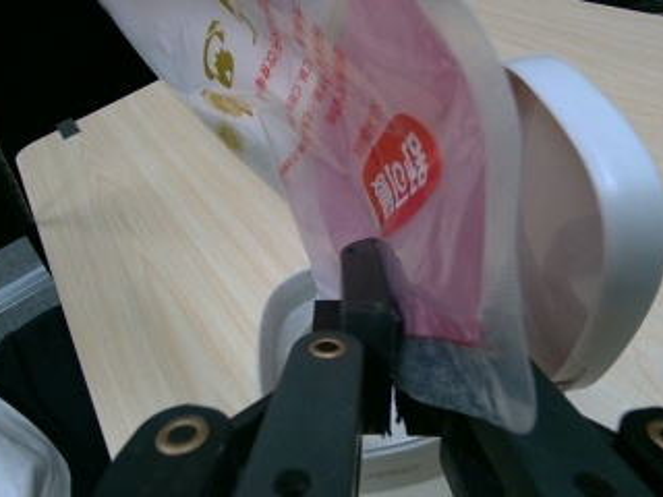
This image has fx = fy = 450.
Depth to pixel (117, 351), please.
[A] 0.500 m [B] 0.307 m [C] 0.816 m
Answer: B
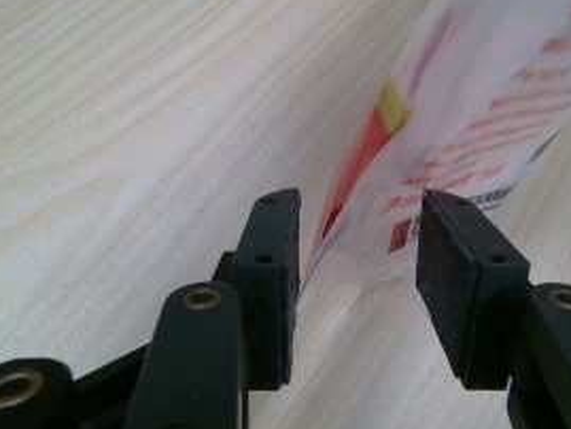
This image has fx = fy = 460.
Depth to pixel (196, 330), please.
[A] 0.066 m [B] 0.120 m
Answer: A
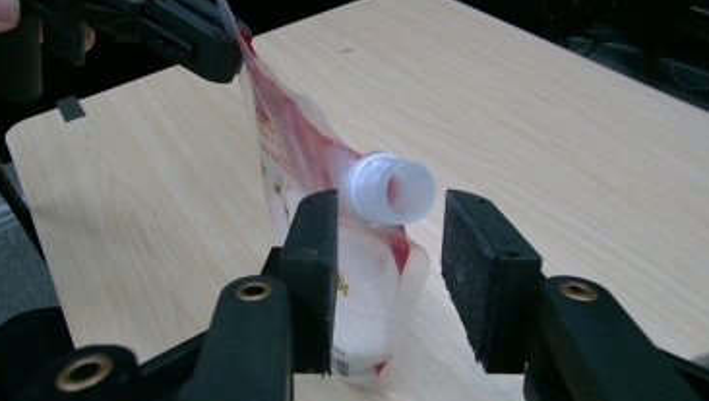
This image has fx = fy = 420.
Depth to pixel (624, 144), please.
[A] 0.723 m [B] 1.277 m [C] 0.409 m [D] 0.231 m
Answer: C
